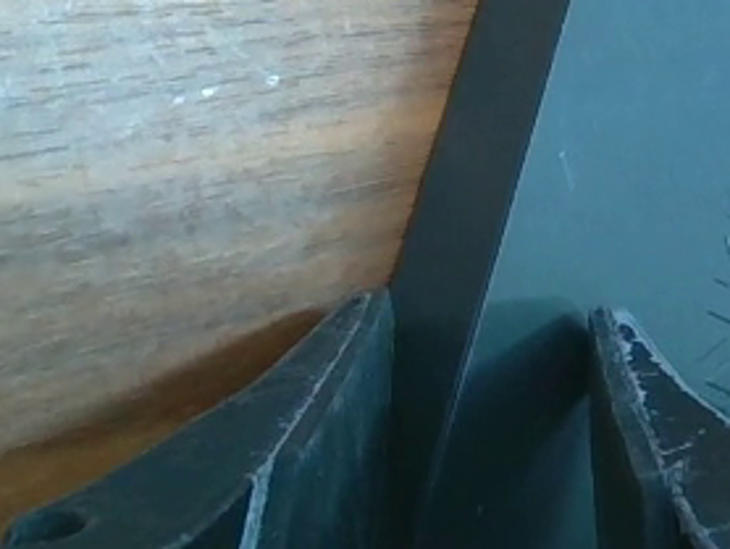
Does the spot at <392, 98> fall at a range of less than 37 centimeters from the camera? Answer: yes
Order the spot at <182, 516> and the spot at <342, 261> by distance to the camera: which is closest? Answer: spot at <182, 516>
Work out how far the spot at <132, 405> is from the camera's viewpoint. Measure in cm. Answer: 14.3
